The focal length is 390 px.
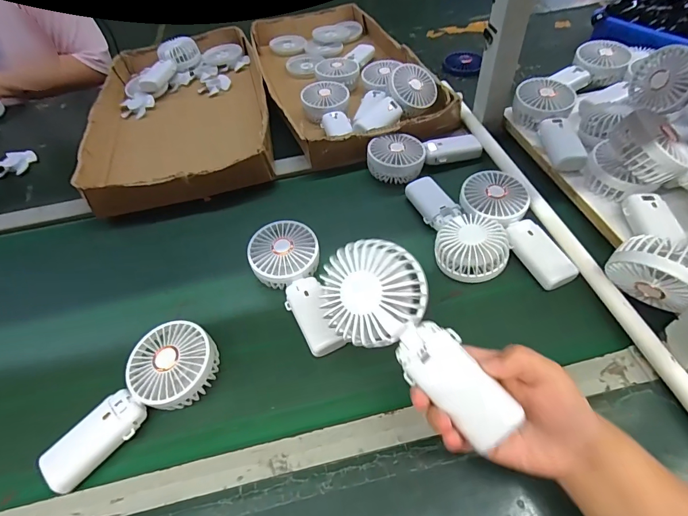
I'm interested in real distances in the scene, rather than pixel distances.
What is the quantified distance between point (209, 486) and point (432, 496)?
0.665 ft

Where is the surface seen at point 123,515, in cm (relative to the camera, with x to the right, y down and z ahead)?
(-19.8, 23.2, 35.3)

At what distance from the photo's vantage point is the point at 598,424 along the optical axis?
0.898 ft

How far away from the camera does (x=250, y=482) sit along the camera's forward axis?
0.359m

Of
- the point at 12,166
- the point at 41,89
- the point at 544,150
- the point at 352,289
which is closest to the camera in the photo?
the point at 352,289

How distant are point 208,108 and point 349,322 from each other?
655mm

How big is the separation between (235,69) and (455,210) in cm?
60.6

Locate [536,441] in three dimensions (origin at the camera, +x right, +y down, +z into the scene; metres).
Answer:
(0.142, 0.135, 0.287)

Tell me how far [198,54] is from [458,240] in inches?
29.11

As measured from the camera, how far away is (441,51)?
35.53 inches

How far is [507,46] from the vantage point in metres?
0.550

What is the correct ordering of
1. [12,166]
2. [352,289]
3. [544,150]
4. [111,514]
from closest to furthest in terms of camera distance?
[352,289] < [111,514] < [544,150] < [12,166]

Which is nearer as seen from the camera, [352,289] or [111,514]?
[352,289]

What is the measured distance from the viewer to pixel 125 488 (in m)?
0.366

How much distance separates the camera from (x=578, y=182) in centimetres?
53.1

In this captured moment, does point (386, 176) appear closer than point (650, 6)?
Yes

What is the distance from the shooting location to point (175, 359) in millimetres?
408

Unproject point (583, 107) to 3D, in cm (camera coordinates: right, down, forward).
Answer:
(38.1, -24.0, 61.7)

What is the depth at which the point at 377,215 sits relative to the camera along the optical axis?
1.961 feet

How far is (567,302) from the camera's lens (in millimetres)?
469

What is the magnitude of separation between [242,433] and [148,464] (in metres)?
0.094

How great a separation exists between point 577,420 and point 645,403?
0.524 ft

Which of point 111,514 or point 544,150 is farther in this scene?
point 544,150
